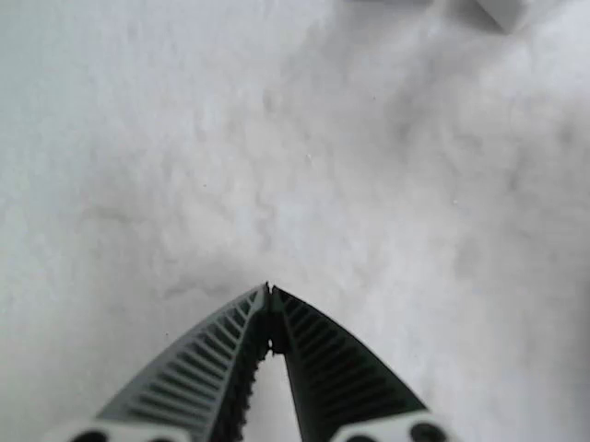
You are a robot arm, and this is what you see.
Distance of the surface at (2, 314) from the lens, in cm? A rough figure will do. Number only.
20
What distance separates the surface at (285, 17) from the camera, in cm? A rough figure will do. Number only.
18
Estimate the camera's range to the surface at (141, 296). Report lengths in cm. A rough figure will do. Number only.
18
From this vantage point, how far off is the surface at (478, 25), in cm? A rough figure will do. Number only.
16
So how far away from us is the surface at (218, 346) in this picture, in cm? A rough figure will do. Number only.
10
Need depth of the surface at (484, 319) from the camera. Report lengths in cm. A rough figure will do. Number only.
15
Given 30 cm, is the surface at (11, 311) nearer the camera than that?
Yes
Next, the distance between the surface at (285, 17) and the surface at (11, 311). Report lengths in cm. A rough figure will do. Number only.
19
